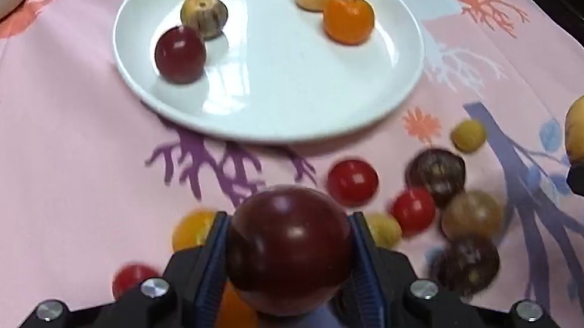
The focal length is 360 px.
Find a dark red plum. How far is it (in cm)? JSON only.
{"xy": [289, 249], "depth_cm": 9.2}
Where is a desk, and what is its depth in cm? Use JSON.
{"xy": [12, 179], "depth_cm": 19.5}
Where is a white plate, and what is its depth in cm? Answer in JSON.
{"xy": [271, 108], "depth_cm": 25.0}
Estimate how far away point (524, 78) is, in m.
0.307
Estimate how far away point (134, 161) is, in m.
0.220
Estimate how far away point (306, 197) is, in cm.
10.4
